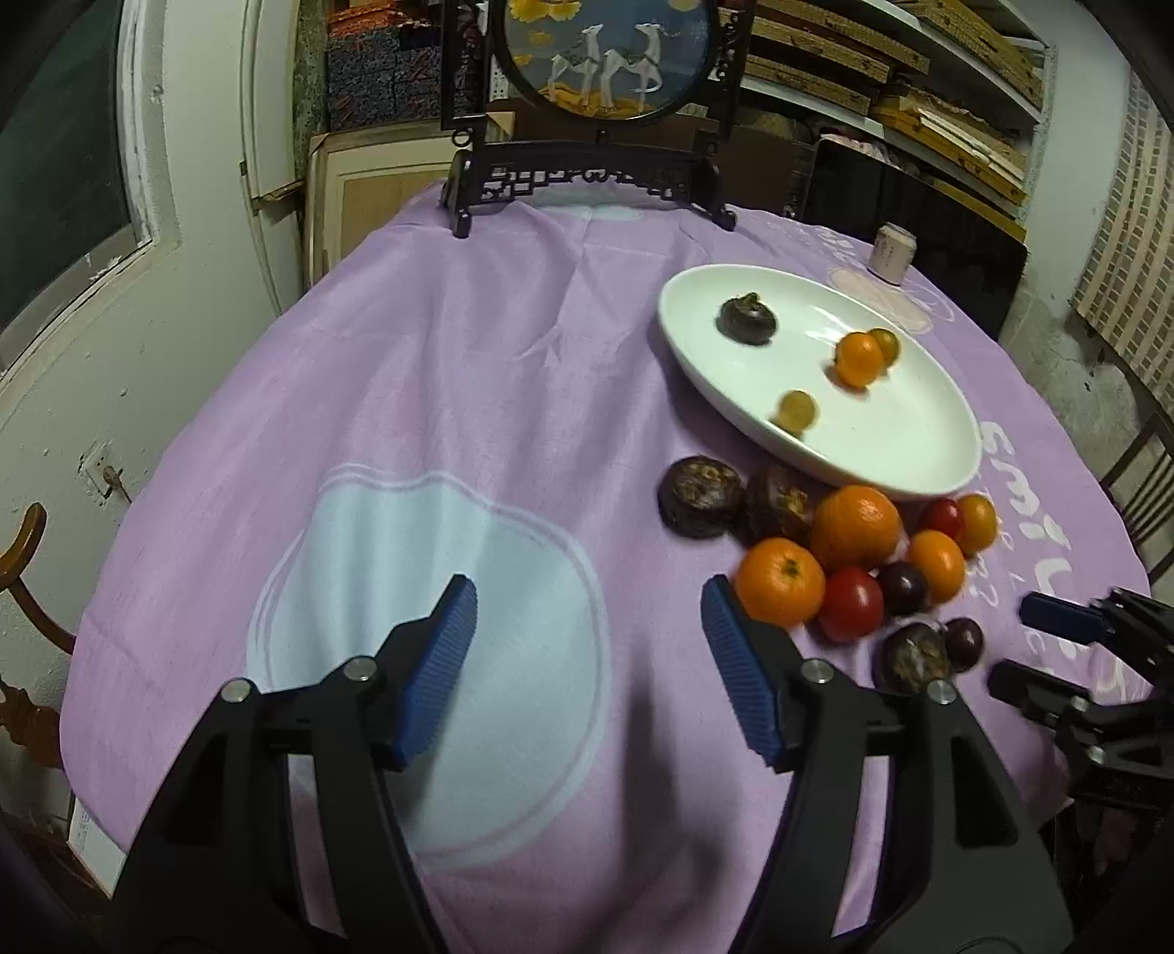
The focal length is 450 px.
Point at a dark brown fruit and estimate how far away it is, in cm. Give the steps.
Position in the image: (698, 498)
Edge pixels: (661, 483), (739, 512)
Size in the image = sqrt((739 - 661)^2 + (512 - 483)^2) = 83 px
Actual size ≈ 3.7 cm
Depth = focal length * actual size / size in the image = 450 * 3.7 / 83 = 20.1 cm
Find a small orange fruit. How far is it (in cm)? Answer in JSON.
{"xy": [780, 577], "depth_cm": 15.7}
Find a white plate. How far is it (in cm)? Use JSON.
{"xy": [907, 439], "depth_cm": 26.0}
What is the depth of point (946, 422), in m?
0.263
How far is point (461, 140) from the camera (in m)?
0.415
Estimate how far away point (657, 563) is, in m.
0.183
